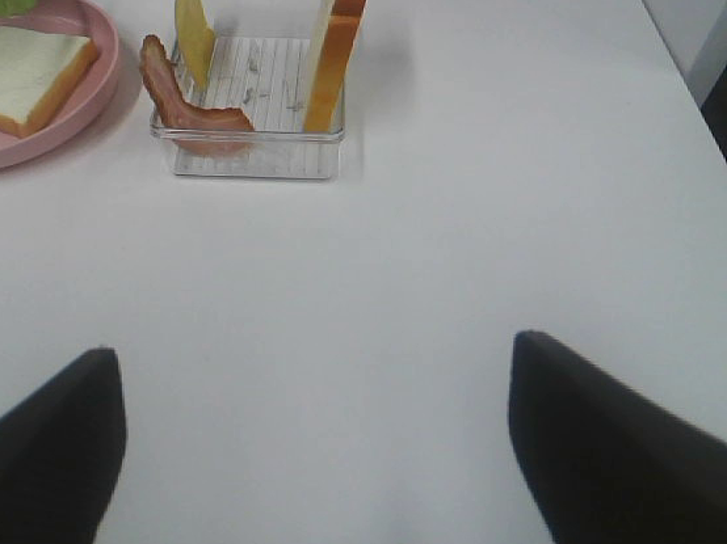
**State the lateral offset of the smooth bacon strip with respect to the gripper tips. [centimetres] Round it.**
Left 8 centimetres

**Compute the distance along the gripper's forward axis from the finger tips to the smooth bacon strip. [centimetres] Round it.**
35 centimetres

